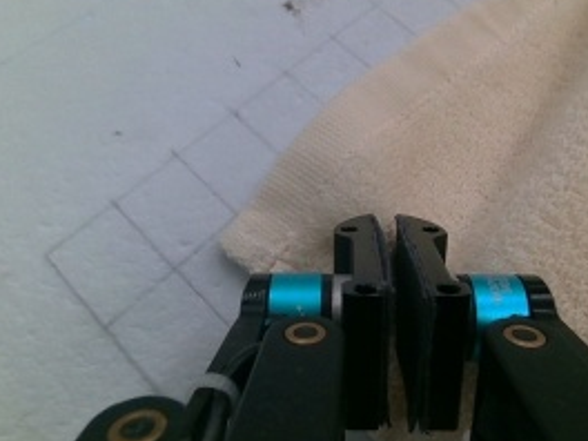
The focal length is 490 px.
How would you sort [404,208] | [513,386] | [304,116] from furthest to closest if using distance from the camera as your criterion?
[304,116] > [404,208] > [513,386]

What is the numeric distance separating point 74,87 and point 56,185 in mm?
30

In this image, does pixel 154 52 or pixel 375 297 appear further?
pixel 154 52

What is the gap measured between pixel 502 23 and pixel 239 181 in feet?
0.30

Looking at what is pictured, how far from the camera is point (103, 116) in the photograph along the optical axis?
13.6 centimetres

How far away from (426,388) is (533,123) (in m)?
0.08

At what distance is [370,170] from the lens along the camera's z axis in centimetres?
10.8

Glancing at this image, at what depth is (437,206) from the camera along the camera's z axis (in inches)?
4.29

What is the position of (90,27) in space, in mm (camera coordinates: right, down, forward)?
(-59, -56, 149)

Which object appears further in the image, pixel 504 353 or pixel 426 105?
pixel 426 105

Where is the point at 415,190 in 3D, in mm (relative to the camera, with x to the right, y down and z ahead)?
(28, -7, 110)

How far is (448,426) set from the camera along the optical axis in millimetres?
79

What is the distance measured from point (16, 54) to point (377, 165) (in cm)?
10.9

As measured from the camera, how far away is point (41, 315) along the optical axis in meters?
0.11

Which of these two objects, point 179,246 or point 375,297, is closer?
point 375,297

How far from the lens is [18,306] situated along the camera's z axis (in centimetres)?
11.5

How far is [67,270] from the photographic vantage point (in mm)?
118

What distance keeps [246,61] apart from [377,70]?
38mm

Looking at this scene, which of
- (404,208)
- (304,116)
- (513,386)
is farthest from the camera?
(304,116)

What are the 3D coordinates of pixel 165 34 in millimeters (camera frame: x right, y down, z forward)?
(-37, -55, 147)

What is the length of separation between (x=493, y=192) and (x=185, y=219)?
0.07 m

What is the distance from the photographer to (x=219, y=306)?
0.374 ft

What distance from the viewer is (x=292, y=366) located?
64mm
